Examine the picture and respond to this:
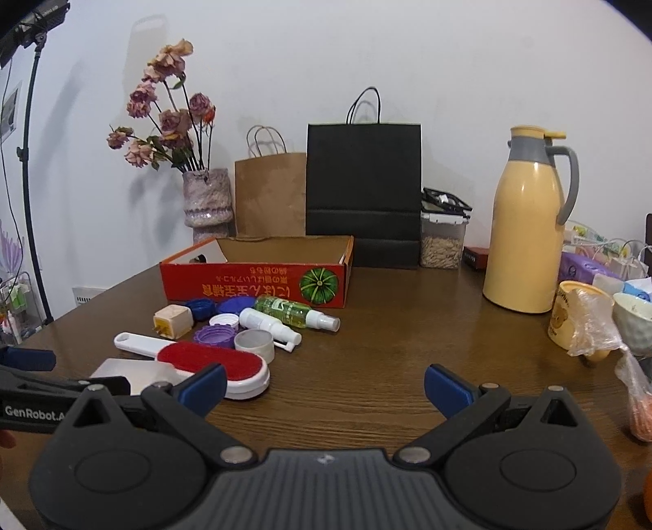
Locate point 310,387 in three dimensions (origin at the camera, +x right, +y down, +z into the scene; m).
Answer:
(-0.017, 0.092, 0.292)

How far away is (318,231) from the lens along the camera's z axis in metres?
0.68

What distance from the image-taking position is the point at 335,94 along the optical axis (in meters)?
0.66

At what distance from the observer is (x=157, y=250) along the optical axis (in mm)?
914

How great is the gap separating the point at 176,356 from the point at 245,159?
2.123ft

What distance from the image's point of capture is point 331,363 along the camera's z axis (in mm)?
334

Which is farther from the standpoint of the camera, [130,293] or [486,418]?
[130,293]

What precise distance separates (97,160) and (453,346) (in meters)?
1.29

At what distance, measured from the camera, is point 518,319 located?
41.3 centimetres

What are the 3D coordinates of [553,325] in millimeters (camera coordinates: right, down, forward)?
(326, 43, 347)

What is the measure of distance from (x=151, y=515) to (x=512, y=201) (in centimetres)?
52.9

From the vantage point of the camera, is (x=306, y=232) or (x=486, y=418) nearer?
(x=486, y=418)

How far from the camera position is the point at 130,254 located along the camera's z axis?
94.2 cm

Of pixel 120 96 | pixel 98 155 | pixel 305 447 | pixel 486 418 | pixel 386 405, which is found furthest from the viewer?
pixel 98 155

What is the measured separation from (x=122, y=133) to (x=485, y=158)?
0.99 meters

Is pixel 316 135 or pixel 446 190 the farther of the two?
pixel 446 190

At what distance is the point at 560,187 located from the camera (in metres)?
0.36

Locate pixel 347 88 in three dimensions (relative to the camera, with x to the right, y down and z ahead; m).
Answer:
(0.052, -0.528, 0.644)

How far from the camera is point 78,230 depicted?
0.96 m

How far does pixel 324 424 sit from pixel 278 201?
591mm

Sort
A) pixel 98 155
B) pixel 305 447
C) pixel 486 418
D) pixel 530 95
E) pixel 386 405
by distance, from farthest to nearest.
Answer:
pixel 98 155 → pixel 530 95 → pixel 386 405 → pixel 305 447 → pixel 486 418

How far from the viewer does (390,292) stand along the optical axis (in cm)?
53.3

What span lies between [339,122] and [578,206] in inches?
28.63
